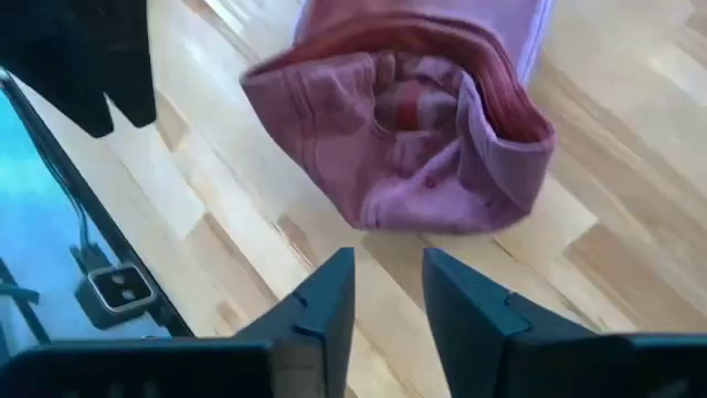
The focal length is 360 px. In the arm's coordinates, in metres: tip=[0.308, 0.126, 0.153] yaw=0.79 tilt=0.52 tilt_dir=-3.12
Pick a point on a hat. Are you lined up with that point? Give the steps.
Hat: at (409, 144)
Spot straight below the gripper: (453, 227)
Gap right in the image ~ -0.034 m
Gap up in the image ~ 0.057 m
Image right, in the arm's axes = (cos(yaw), sin(yaw)) = (cos(0.79), sin(0.79)) = (0.704, 0.710)
Image up, in the arm's axes = (-sin(yaw), cos(yaw)) = (-0.710, 0.704)
Move = gap right * image right + gap up * image up = -0.034 * (0.704, 0.710) + 0.057 * (-0.710, 0.704) = (-0.064, 0.016) m
Target = tip + move = (0.308, 0.126) + (-0.064, 0.016) = (0.244, 0.142) m
Length of the move = sqrt((-0.064)**2 + 0.016**2) = 0.066 m
Lined up (within 0.02 m)? 0.066 >= 0.02, so no
